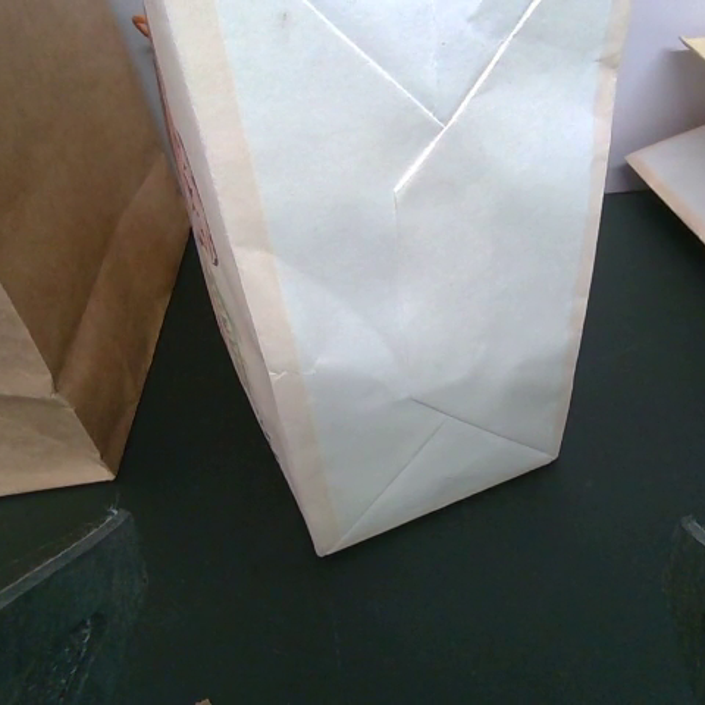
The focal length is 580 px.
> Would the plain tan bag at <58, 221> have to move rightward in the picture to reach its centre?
Yes
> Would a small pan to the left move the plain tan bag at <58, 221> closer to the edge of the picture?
No
